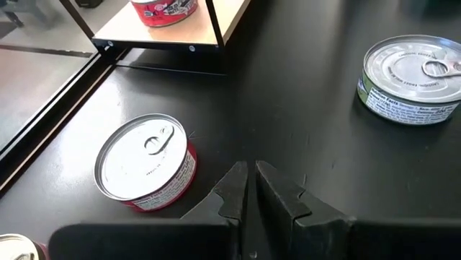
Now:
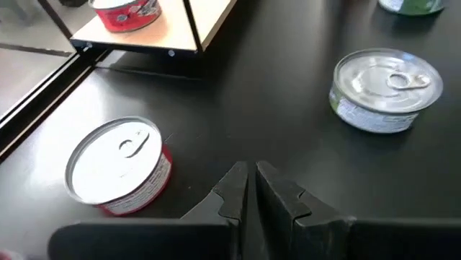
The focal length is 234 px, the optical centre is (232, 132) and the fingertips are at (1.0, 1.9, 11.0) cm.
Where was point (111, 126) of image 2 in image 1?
[136, 124]
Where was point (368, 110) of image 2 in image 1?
[401, 101]
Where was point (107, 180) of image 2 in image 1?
[135, 177]
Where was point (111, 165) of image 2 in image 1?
[137, 161]
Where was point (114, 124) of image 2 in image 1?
[139, 121]
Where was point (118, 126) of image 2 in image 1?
[143, 123]
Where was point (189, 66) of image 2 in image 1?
[210, 61]
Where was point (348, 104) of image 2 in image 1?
[378, 95]
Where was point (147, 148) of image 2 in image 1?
[172, 145]
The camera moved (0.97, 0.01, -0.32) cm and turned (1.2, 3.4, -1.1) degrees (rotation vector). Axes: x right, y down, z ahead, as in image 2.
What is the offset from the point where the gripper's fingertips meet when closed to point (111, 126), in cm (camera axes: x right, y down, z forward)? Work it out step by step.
Match in image 1: (136, 124)
Lens distortion: small
With the camera's turn undone = (136, 124) rotated by (-1.2, -3.4, 1.1) degrees = (120, 127)
Disparity in x = 120 − 111 = 9 px, too small to triangulate
Depth by eye ≈ 21.8 cm
Right of the camera = (x − centre x) × depth / focal length = (111 − 232) × 21.8 / 234 = -11.3 cm
Down from the camera = (y − centre y) × depth / focal length = (126 − 132) × 21.8 / 234 = -0.6 cm
From the fingertips = (right, down, depth) − fingertips = (-11.3, -0.6, 21.8) − (1.0, 1.9, 11.0) = (-12.3, -2.5, 10.8) cm
Between the fingers? no
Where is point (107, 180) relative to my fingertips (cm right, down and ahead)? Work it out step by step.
Match in image 1: (135, 177)
Lens distortion: small
With the camera's turn undone = (135, 177) rotated by (-1.2, -3.4, 1.1) degrees = (117, 181)
Disparity in x = 117 − 107 = 10 px
Pixels from centre = 117 − 232 = -115 px
Depth = (focal length × move right − pixels from centre × move ahead) / disparity = (234 × 0.97 − (-115) × (-0.32)) / 10 = (226.98 − 36.8) / 10 = 190.18 / 10 = 19.0 cm
Right of the camera = (x − centre x) × depth / focal length = (107 − 232) × 19.0 / 234 = -10.1 cm
Down from the camera = (y − centre y) × depth / focal length = (180 − 132) × 19.0 / 234 = 3.9 cm
From the fingertips = (right, down, depth) − fingertips = (-10.1, 3.9, 19.0) − (1.0, 1.9, 11.0) = (-11.1, 2.0, 8.0) cm
Between the fingers? no
